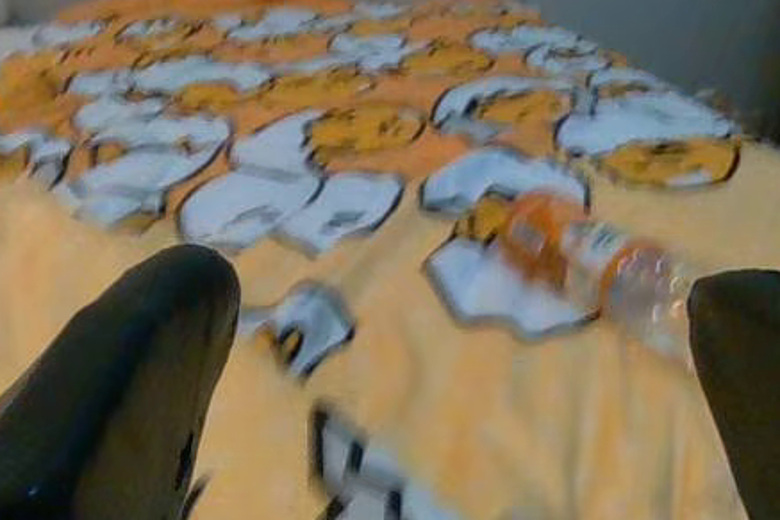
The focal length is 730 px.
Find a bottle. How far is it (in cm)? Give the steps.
Pixel: (618, 274)
Edges: (586, 310), (629, 234)
Size in pixels = √((629 − 586)² + (310 − 234)²) = 87 px
Actual size ≈ 4.9 cm
Depth = focal length × actual size ÷ size in pixels = 730 × 4.9 ÷ 87 = 41.1 cm
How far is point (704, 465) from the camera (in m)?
0.317
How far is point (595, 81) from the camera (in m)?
0.798
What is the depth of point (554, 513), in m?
0.292
